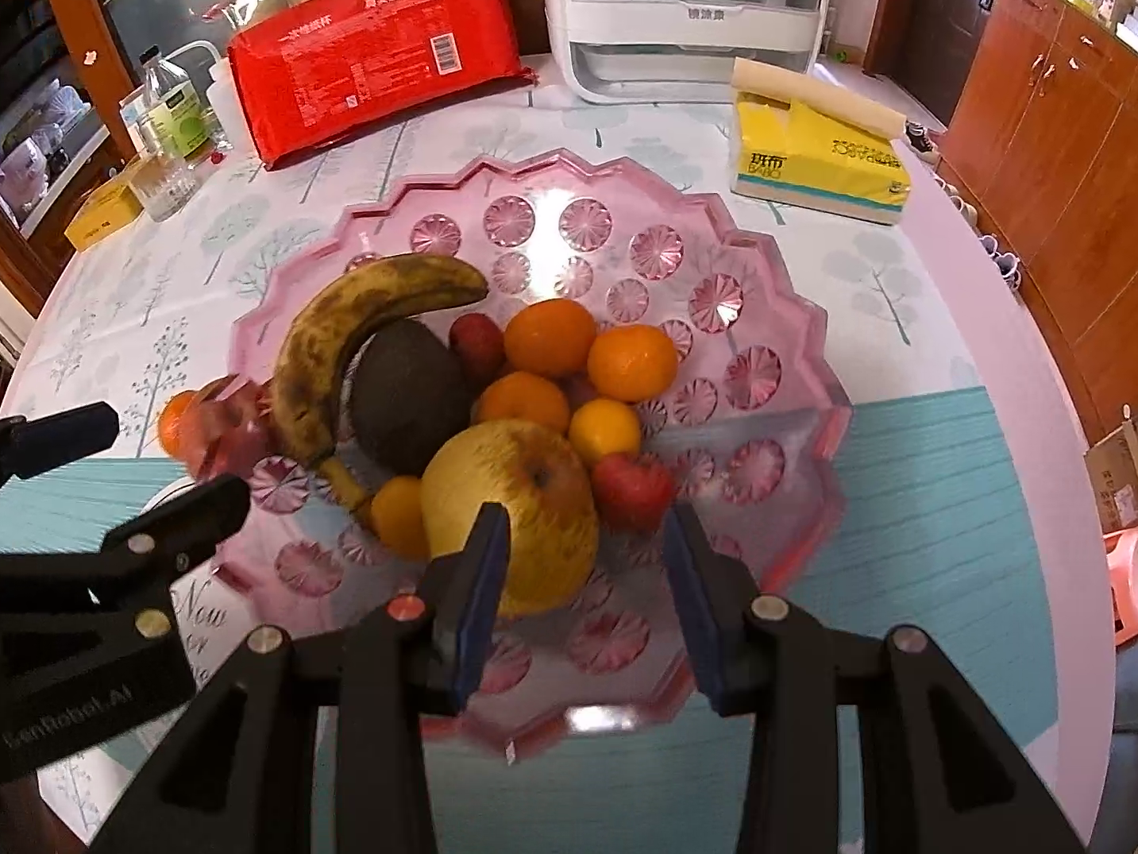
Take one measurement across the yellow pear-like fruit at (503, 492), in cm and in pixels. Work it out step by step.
Actual span ≈ 6.6 cm
Endpoints: (488, 422), (531, 614)
Apparent span = √((531 - 488)² + (614 - 422)²) = 197 px
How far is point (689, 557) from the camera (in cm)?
9.5
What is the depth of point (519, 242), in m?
0.260
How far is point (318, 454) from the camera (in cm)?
18.8
